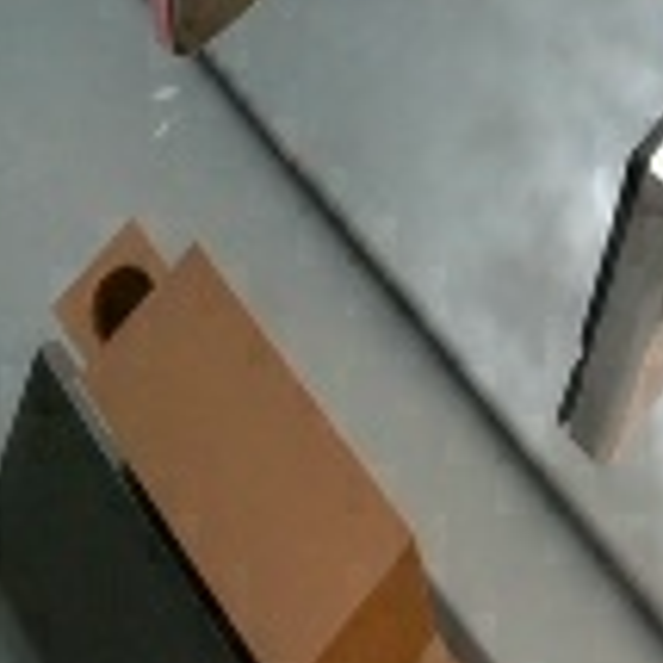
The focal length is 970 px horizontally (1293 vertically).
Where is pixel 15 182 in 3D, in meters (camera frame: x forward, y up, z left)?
(0.343, 0.039, 0.111)

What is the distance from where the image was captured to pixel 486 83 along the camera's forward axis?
1.525ft

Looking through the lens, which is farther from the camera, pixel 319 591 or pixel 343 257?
pixel 343 257

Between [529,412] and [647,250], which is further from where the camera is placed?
[529,412]

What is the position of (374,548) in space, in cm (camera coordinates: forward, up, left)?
(16.0, -2.7, -0.7)

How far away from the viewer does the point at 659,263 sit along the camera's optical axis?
14.2cm

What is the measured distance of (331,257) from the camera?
437mm

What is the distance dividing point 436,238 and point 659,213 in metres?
0.303

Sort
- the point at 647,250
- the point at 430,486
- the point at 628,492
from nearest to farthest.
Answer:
the point at 647,250, the point at 430,486, the point at 628,492

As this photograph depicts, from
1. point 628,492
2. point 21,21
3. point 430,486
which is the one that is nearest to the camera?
point 430,486

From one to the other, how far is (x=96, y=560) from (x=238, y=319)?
61 millimetres

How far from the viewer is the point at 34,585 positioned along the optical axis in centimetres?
22.3

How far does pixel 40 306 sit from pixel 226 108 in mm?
190

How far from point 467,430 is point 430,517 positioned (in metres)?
0.062

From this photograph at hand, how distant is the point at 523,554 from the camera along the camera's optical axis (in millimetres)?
366

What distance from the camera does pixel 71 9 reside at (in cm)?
45.4

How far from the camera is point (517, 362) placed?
1.367 feet

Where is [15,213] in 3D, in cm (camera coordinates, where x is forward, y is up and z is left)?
(33.1, 3.0, 10.8)

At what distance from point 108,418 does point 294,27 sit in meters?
0.340

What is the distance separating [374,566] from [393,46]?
346mm

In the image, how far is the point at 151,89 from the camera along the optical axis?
1.463ft

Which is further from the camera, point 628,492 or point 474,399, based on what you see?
point 474,399

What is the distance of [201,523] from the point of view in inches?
6.54
